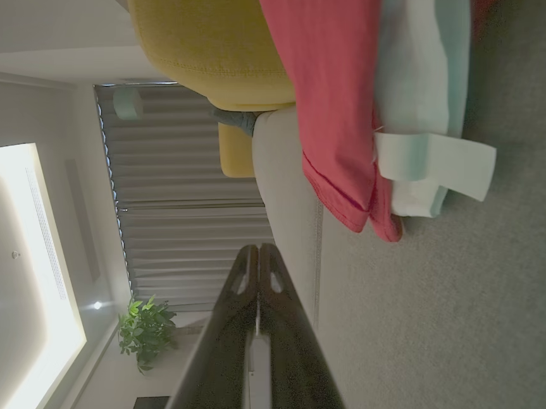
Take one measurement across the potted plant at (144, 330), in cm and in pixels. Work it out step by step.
True size ≈ 75.9 cm
Endpoints: (123, 352), (168, 306)
Apparent size = √((168 - 123)² + (352 - 306)²) = 64 px
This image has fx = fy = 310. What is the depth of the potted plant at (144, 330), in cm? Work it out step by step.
Depth = focal length × true size / apparent size = 310 × 75.9 / 64 = 367.6 cm
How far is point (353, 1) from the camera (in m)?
0.129
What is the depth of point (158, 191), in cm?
395.6
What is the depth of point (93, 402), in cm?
307.1
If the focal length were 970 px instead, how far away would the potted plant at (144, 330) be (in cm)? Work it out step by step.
Depth = focal length × true size / apparent size = 970 × 75.9 / 64 = 1150.4 cm
